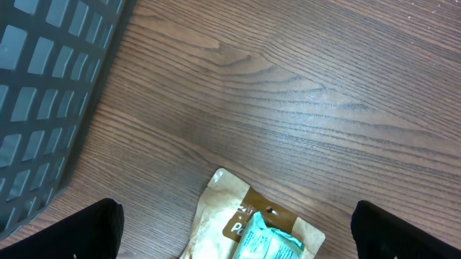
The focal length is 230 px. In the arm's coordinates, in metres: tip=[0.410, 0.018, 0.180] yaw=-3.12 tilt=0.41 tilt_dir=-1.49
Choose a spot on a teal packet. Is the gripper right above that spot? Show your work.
Teal packet: pixel (266, 243)
Where the gripper would land: (235, 151)
Gap right in the picture ≈ 0.034 m
Gap up in the picture ≈ -0.095 m
Picture right, in the arm's axes = (cos(yaw), sin(yaw)) = (cos(-3.12), sin(-3.12)) = (-1.000, -0.022)
Picture up, in the arm's axes = (-sin(yaw), cos(yaw)) = (0.022, -1.000)
Move = gap right × picture right + gap up × picture up = 0.034 × (-1.000, -0.022) + (-0.095) × (0.022, -1.000) = (-0.036, 0.094) m
New position = tip + move = (0.410, 0.018) + (-0.036, 0.094) = (0.374, 0.112) m
Length of the move = √((-0.036)² + 0.094²) = 0.101 m
Lined up (within 0.02 m)? 0.101 ≥ 0.02, so no
